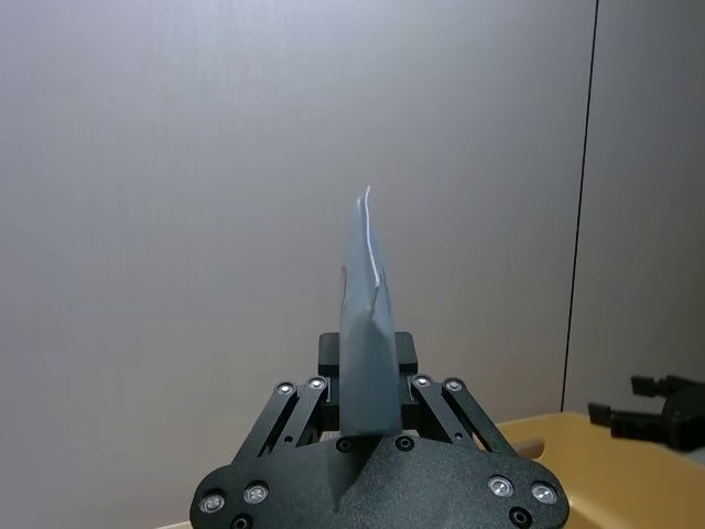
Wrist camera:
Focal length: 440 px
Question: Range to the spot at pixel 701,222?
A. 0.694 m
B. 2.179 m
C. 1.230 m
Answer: A.

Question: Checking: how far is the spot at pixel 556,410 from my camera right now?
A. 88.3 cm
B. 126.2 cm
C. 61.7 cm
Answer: C.

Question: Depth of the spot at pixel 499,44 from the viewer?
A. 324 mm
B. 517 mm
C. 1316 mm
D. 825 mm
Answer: B.

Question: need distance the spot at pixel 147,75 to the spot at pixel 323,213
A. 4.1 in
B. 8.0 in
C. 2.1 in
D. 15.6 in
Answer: B.

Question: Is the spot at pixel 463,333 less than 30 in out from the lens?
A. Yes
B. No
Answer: A.

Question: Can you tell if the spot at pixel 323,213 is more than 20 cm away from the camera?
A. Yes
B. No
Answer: A.

